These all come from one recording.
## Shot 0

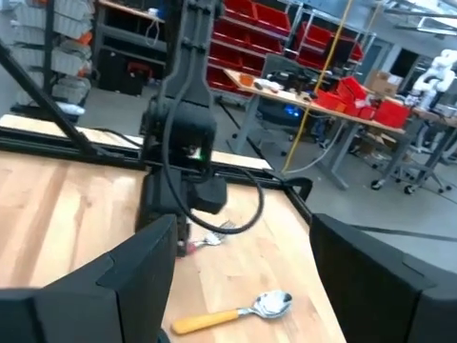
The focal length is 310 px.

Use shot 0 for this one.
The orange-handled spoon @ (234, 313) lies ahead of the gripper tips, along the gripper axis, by 24 centimetres.
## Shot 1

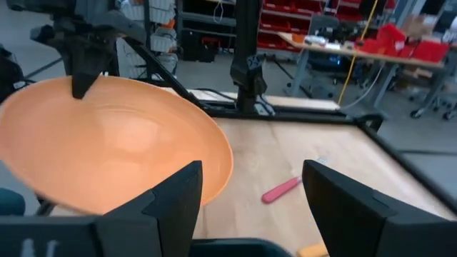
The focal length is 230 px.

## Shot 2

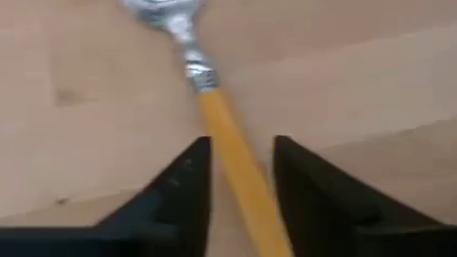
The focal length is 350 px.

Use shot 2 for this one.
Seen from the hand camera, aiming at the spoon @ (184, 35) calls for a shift up.
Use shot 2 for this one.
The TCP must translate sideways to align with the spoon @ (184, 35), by 2 centimetres left.
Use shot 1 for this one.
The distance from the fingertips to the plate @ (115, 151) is 25 centimetres.
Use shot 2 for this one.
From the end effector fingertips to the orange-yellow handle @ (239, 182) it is 5 centimetres.
